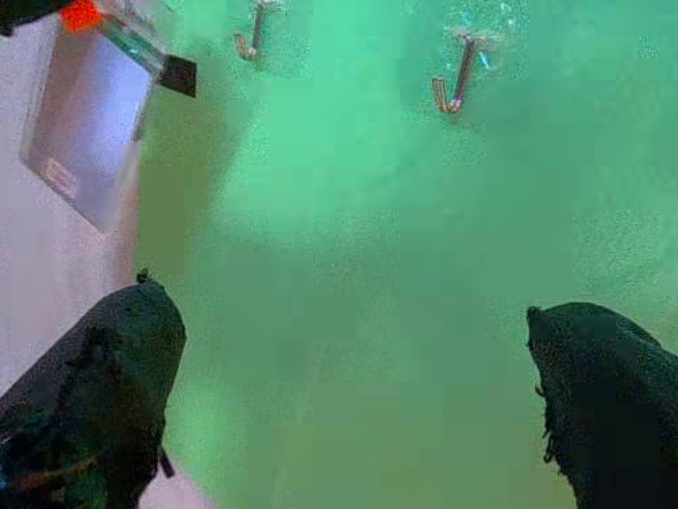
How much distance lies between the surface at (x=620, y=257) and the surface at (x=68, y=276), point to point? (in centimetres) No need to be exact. ~40 cm
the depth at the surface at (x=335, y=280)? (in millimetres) The depth is 234 mm.
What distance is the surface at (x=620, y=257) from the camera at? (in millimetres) Maybe 160 mm.
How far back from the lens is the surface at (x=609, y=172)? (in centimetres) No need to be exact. About 16 cm from the camera.
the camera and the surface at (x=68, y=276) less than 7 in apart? no
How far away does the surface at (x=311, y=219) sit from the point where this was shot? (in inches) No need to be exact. Close to 9 in.
